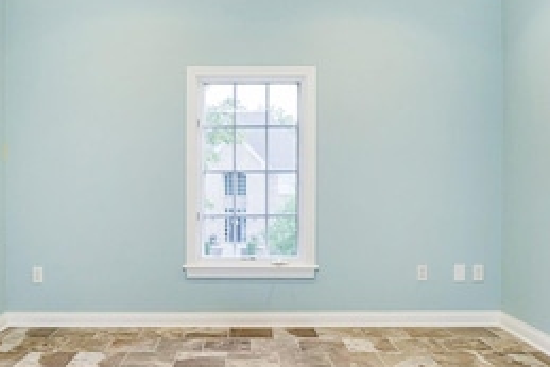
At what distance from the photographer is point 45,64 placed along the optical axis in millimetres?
4164

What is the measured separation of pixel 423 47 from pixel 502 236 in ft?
5.02

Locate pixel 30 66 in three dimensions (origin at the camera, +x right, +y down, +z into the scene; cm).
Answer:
(-184, -88, 416)

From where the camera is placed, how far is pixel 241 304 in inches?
170

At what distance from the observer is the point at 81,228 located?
4232 mm

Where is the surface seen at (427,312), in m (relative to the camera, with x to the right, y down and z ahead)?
(1.12, 0.95, 4.38)

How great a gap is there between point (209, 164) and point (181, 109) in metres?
0.47

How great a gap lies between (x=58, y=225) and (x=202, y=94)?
4.80ft

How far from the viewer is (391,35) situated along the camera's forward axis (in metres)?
4.31

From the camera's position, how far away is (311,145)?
4299 millimetres

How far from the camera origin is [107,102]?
4206mm

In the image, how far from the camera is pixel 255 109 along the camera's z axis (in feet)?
14.3

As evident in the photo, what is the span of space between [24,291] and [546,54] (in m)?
3.98

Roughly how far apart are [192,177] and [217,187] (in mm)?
233

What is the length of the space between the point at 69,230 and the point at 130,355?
1.15 metres

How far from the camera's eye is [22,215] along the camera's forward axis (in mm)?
4200

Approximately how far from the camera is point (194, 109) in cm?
425

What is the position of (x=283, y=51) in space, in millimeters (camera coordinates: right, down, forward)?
(52, -999, 4277)
